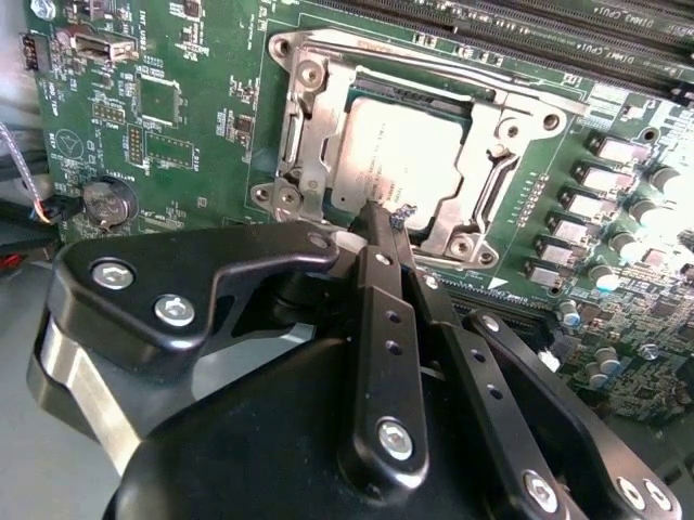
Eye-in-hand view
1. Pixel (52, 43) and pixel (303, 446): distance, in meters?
0.176
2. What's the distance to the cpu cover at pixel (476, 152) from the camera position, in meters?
0.146
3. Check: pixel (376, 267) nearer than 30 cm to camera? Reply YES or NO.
YES
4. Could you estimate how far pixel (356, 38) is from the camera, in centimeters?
13.9
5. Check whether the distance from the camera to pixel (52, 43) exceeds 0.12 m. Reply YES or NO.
YES
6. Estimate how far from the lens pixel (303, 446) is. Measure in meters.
0.064
